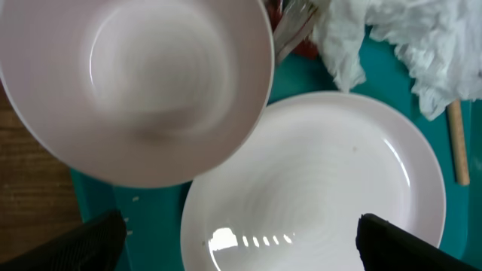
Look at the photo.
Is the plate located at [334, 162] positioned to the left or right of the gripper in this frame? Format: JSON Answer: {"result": "right"}
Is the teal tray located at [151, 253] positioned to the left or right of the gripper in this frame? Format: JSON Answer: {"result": "left"}
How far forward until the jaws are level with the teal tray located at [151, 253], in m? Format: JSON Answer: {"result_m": 0.05}
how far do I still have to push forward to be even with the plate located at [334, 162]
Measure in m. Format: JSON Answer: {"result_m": 0.08}
